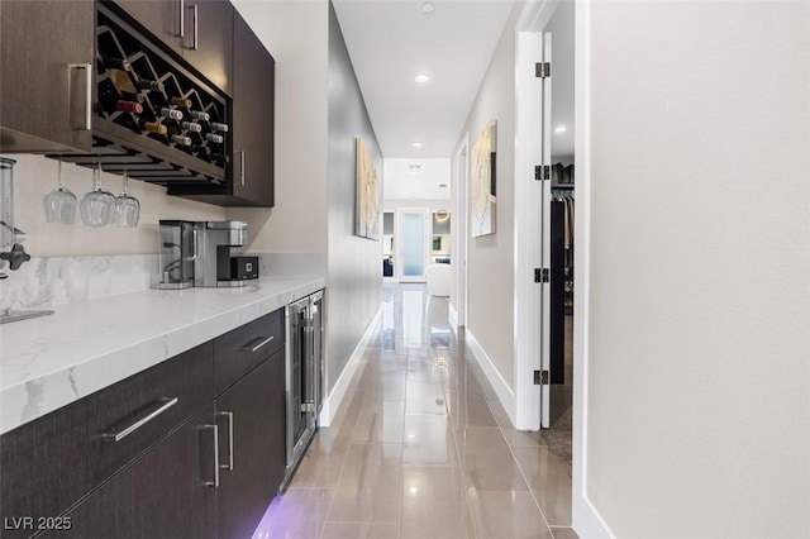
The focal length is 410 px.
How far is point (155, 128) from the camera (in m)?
1.44
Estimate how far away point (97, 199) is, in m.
1.41
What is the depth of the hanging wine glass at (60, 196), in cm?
129.5
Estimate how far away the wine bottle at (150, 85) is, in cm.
143.8
